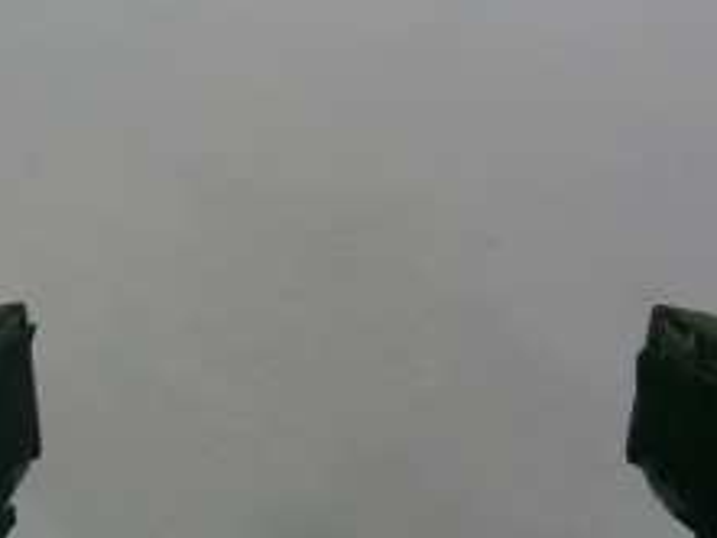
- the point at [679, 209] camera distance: 0.23 m
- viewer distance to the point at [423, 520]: 0.16 m
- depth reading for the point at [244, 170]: 0.22 m
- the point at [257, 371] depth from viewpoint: 0.18 m
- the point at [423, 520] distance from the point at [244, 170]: 0.12 m
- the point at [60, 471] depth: 0.16 m
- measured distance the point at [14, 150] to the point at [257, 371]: 0.11 m
